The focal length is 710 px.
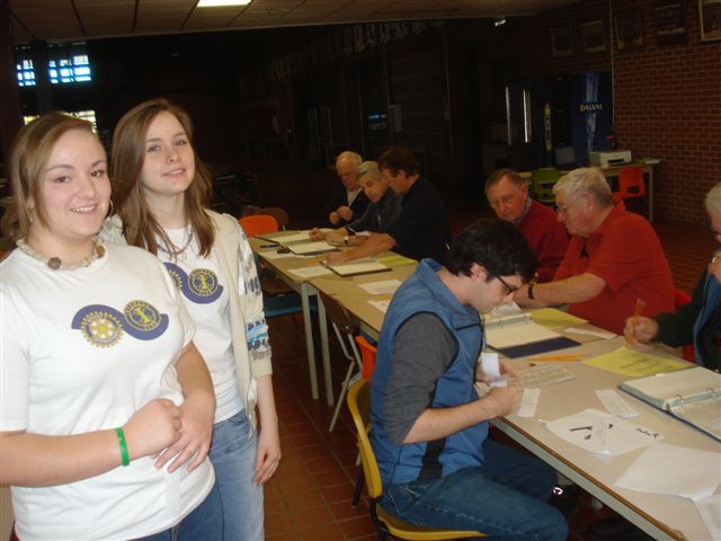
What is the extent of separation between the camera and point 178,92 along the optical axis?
25.7 meters

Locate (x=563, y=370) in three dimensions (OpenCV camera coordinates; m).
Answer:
(0.72, 0.35, 2.50)

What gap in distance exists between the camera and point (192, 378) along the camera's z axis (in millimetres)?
1547

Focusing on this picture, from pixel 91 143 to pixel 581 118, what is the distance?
9.56 meters

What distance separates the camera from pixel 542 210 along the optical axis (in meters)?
4.14

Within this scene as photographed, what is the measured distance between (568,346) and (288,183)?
50.7ft

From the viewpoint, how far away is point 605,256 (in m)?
3.16

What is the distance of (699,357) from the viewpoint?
2633 millimetres

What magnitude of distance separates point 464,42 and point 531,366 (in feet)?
38.8

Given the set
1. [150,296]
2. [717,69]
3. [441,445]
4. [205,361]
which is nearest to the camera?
[150,296]

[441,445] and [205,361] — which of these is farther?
[441,445]

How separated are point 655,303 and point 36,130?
270cm

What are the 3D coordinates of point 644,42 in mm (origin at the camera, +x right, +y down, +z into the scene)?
(3653, -2929, 9109)

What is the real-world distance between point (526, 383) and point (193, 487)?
1.31 meters

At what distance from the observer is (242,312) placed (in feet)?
6.27

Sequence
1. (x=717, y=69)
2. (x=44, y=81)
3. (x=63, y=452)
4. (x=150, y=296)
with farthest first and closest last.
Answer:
(x=44, y=81) → (x=717, y=69) → (x=150, y=296) → (x=63, y=452)

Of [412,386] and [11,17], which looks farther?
[11,17]

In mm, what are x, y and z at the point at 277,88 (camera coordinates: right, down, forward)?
(-2852, -6268, 24438)

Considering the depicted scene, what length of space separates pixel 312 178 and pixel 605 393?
54.1 ft

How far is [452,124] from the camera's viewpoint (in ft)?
45.9

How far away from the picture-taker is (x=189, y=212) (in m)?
1.92

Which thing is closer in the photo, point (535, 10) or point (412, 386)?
point (412, 386)

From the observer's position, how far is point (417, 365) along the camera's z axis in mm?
2016
